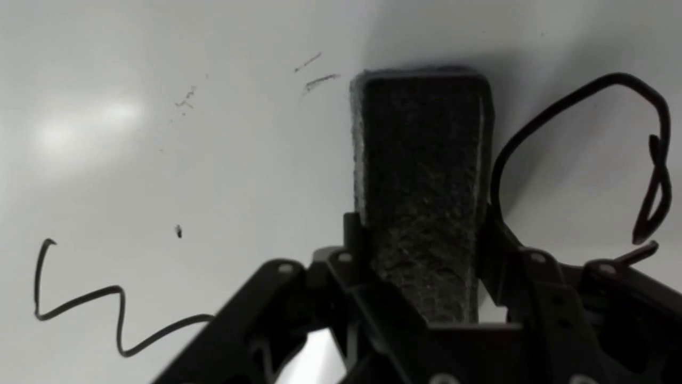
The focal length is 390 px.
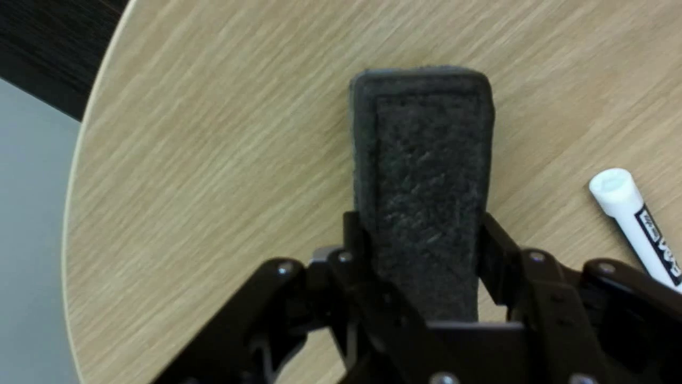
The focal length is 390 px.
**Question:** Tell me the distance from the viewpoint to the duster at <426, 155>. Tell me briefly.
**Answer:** Estimated at 5.5 inches.

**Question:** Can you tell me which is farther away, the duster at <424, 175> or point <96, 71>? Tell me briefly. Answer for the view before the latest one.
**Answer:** It would be point <96, 71>.

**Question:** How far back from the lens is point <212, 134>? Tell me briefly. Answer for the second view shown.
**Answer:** It's about 6.9 inches away.

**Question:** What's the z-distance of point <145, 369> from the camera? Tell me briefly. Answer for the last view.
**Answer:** About 9.1 inches.

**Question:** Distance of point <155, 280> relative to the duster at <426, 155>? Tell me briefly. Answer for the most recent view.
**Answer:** About 6.2 inches, straight-line.

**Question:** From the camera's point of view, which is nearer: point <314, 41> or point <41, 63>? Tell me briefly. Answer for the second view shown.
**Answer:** I'd say point <314, 41>.

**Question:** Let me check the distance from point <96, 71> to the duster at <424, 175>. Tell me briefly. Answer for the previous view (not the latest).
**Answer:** Roughly 5.9 inches.

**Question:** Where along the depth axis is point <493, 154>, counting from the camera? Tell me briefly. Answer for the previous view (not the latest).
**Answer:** It's 6.6 inches away.

